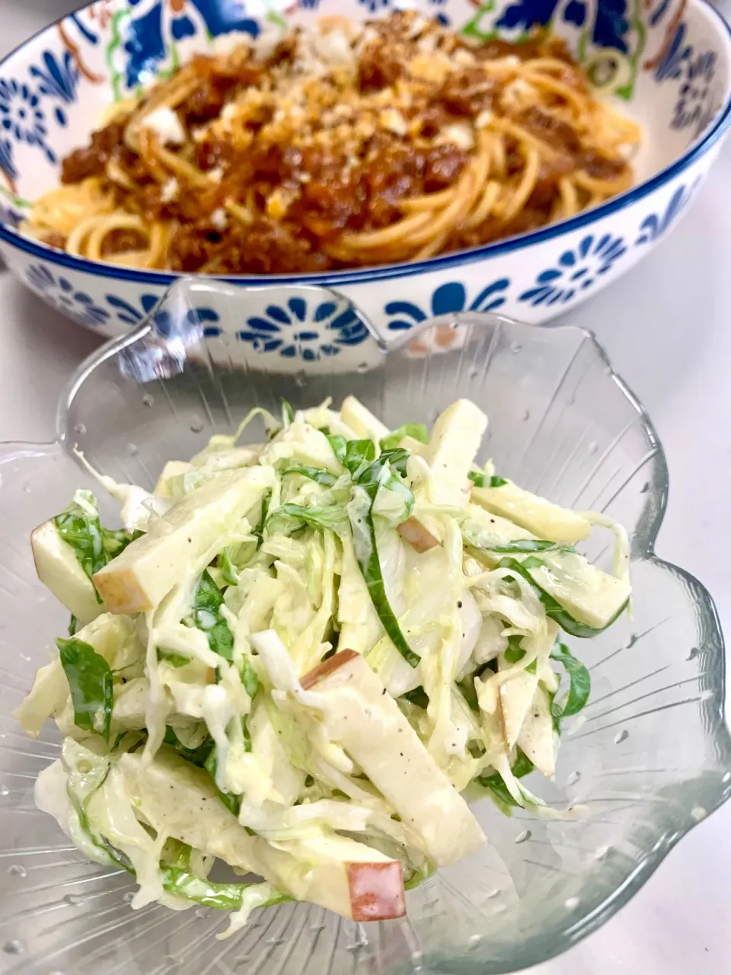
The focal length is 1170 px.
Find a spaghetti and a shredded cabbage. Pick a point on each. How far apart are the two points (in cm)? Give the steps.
Spaghetti: at (339, 153), depth ≈ 31.4 cm
Shredded cabbage: at (271, 646), depth ≈ 19.1 cm
Difference in the image plane ≈ 11.5 cm
Depth difference = 31.4 - 19.1 = 12.3 cm
Total distance = sqrt(difference in the image plane^2 + depth difference^2) = sqrt(11.5^2 + 12.3^2) = 16.8 cm
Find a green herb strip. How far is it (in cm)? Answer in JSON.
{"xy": [375, 573], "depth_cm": 20.6}
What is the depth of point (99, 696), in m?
0.200
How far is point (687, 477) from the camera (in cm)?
28.1
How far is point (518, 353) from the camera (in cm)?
26.0
